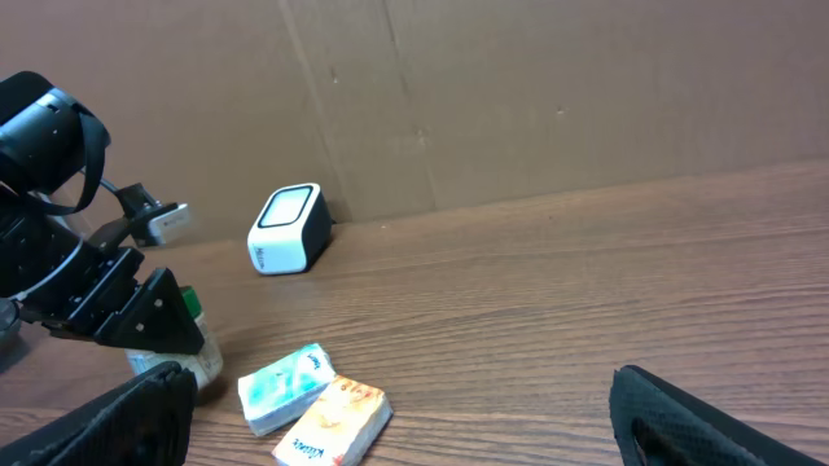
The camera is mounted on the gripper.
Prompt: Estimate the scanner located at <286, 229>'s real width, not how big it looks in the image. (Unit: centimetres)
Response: ~11.9 centimetres

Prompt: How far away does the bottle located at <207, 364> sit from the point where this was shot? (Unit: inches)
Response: ~14.2 inches

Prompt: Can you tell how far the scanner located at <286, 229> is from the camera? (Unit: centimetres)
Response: ~57.0 centimetres

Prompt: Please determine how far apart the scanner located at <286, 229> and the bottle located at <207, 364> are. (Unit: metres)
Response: ~0.240 metres

